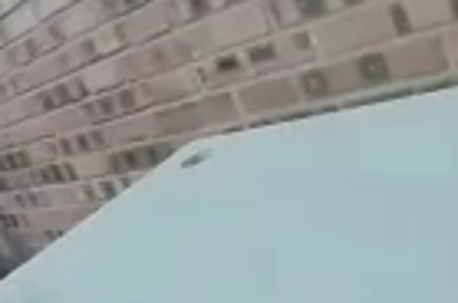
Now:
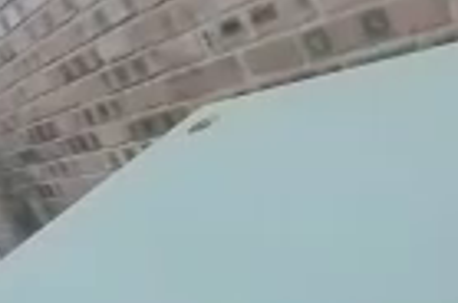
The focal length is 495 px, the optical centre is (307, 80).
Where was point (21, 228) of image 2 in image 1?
out of view
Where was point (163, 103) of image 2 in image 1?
[148, 136]
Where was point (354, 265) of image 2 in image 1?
[389, 290]
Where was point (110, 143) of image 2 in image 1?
[86, 174]
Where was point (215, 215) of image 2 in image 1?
[229, 247]
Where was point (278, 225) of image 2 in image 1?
[301, 256]
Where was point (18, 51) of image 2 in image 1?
out of view
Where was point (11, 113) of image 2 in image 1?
out of view
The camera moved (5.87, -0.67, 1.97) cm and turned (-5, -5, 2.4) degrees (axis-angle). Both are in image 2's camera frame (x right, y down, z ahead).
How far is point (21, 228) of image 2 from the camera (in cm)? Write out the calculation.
Same point in image 1: out of view, so can't triangulate
Depth by eye: about 181.4 cm
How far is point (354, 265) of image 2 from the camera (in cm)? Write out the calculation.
Same point in image 1: (389, 290)
Lens distortion: too large to triangulate
Depth by eye: about 30.3 cm
